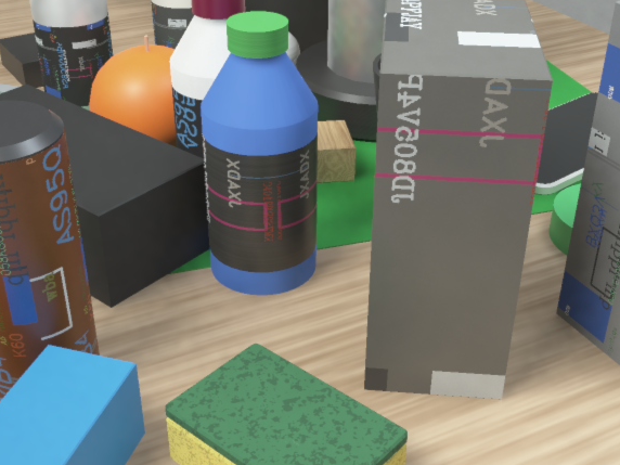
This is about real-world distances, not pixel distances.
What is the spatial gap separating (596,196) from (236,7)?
0.712ft

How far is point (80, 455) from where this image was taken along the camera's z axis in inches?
13.35

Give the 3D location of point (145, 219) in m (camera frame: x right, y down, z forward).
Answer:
(-0.086, -0.007, 0.469)

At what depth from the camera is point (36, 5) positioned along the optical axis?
61.8cm

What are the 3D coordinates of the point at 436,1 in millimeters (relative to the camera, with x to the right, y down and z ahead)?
(57, -105, 406)

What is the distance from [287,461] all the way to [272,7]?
1.567ft

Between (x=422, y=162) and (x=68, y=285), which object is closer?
(x=422, y=162)

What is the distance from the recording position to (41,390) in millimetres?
360

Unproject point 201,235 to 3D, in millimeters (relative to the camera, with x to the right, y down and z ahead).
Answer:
(-62, 2, 509)

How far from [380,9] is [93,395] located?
35.9cm

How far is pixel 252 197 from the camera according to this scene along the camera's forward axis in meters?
0.451

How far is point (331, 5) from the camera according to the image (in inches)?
25.12

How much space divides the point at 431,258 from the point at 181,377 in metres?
0.137

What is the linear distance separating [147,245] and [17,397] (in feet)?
0.450

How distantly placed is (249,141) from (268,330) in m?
0.098

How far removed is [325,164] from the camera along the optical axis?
58.0cm

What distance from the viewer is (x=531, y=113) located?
1.113 ft

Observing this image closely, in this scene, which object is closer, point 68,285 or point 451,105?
point 451,105

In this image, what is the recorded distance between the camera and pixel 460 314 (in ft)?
1.289

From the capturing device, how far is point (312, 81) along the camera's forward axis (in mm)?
642
